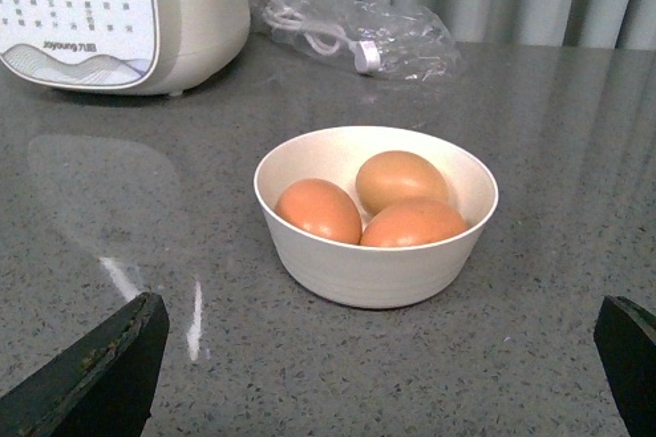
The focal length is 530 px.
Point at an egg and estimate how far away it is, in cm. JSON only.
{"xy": [315, 205], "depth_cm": 25.0}
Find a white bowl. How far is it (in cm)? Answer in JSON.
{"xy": [349, 274], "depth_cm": 22.7}
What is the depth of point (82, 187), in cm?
34.1
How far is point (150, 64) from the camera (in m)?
0.412
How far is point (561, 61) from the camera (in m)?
0.593
